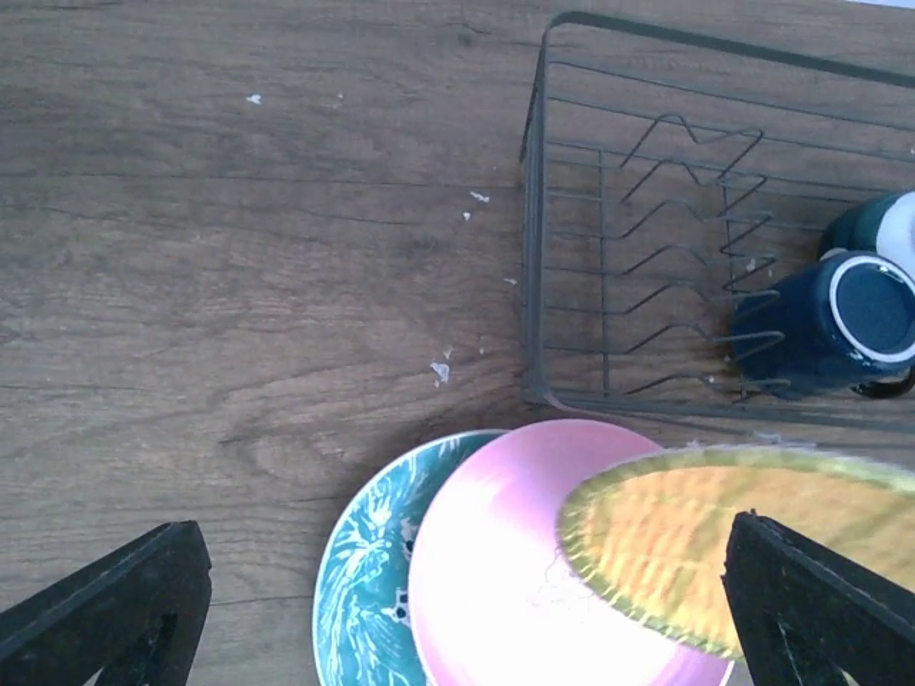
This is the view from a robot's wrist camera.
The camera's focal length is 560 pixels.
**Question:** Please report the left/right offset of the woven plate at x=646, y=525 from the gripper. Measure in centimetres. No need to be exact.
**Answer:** Right by 8cm

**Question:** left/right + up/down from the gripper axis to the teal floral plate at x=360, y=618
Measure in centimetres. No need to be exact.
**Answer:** Left by 6cm / down by 22cm

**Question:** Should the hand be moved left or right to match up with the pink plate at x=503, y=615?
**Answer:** Right

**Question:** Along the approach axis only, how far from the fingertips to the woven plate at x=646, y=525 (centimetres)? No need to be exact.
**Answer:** 11cm

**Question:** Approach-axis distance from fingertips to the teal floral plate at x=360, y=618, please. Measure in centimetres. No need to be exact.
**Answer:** 16cm

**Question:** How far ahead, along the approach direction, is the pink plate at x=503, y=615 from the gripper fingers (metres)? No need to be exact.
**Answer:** 0.17m

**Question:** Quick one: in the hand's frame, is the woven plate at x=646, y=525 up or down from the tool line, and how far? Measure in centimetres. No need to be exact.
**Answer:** Down by 9cm

